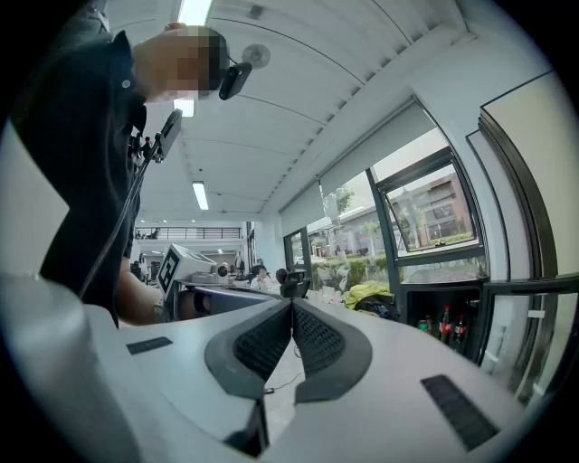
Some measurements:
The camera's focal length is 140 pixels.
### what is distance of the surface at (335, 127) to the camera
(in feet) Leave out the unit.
4.9

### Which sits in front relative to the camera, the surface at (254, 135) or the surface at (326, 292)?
surface at (254, 135)

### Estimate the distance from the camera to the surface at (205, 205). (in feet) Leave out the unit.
9.0

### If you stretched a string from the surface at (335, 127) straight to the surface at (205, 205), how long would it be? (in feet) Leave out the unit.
9.5

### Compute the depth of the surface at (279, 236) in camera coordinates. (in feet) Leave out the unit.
11.9

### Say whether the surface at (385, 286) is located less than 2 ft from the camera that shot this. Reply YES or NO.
NO

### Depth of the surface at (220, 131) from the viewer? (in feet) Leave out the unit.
4.9

